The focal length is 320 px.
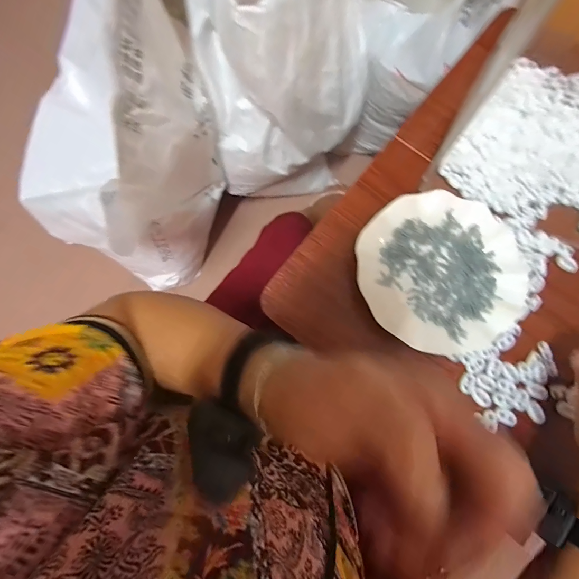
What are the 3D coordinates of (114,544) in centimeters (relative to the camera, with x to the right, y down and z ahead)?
(-9.3, 13.5, 16.9)

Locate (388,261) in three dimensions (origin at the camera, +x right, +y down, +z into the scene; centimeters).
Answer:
(11.7, -3.3, 37.7)

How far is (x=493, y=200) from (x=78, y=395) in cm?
45.4

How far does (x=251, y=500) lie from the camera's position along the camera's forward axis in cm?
23.6

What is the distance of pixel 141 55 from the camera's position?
1.440 ft

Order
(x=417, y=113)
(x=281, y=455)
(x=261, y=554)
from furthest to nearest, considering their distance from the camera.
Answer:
(x=417, y=113), (x=281, y=455), (x=261, y=554)

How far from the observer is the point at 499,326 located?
0.35 meters

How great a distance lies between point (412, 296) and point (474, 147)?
0.647 feet

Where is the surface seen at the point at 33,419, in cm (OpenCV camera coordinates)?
(-14.1, 7.2, 17.6)

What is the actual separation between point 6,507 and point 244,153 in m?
0.70

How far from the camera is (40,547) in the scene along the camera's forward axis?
5.89 inches

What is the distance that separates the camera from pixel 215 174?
0.73 metres

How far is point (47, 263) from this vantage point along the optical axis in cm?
148.5

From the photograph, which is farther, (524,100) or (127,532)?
(524,100)

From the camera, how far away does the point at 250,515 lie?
22.9 cm

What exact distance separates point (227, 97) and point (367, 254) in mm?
502

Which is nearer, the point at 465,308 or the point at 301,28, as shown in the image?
the point at 465,308

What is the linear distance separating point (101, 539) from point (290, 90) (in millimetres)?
619

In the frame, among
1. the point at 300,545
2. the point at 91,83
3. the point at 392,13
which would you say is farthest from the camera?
the point at 392,13

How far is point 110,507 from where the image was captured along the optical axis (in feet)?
0.57

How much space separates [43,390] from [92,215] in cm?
36.3

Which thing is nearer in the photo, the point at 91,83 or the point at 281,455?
the point at 281,455

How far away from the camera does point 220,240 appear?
94.5 cm
